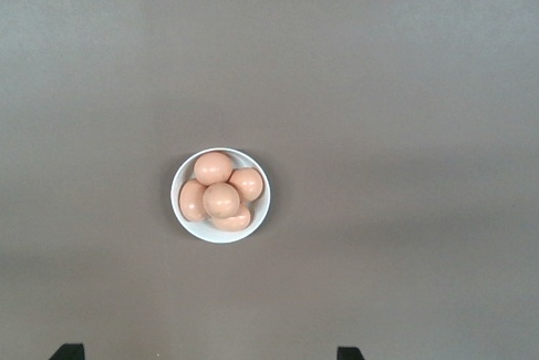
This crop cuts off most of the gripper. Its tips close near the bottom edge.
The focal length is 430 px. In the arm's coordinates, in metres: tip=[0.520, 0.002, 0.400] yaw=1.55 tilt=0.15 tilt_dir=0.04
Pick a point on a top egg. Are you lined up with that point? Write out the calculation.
Top egg: pixel (214, 165)
Going straight down, the gripper lands at: (227, 172)
Error right in the picture: about -0.016 m
Error up in the picture: about 0.010 m
Picture right, in the arm's axes = (cos(yaw), sin(yaw)) = (cos(1.55), sin(1.55)) = (0.021, 1.000)
Picture up, in the arm's axes = (-sin(yaw), cos(yaw)) = (-1.000, 0.021)
Move = error right * picture right + error up * picture up = -0.016 * (0.021, 1.000) + 0.010 * (-1.000, 0.021) = (-0.010, -0.016) m
Target = tip + move = (0.520, 0.002) + (-0.010, -0.016) = (0.510, -0.014) m
Length of the move = sqrt((-0.010)^2 + (-0.016)^2) = 0.019 m
Lined up (within 0.02 m)? 0.019 < 0.02, so yes
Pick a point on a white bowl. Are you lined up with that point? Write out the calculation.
White bowl: pixel (204, 230)
Going straight down, the gripper lands at: (227, 172)
Error right in the picture: about -0.031 m
Error up in the picture: about -0.076 m
Picture right, in the arm's axes = (cos(yaw), sin(yaw)) = (cos(1.55), sin(1.55)) = (0.021, 1.000)
Picture up, in the arm's axes = (-sin(yaw), cos(yaw)) = (-1.000, 0.021)
Move = error right * picture right + error up * picture up = -0.031 * (0.021, 1.000) + (-0.076) * (-1.000, 0.021) = (0.075, -0.033) m
Target = tip + move = (0.520, 0.002) + (0.075, -0.033) = (0.595, -0.031) m
Length of the move = sqrt(0.075^2 + (-0.033)^2) = 0.082 m
Lined up (within 0.02 m)? 0.082 >= 0.02, so no
